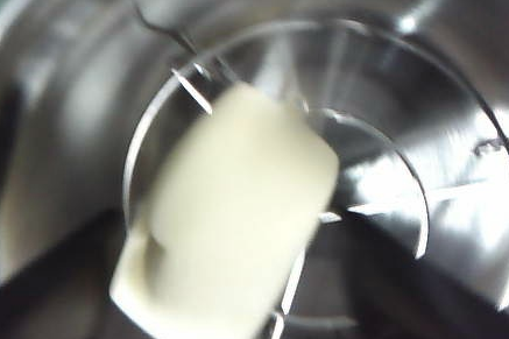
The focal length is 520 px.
- how far should the hand go to the side and up or down to be in front of the smooth cream-white block seen at (240, 192)
- To center the smooth cream-white block seen at (240, 192) on the tool axis, the gripper moves 0.2 centimeters to the right and 1.1 centimeters up.
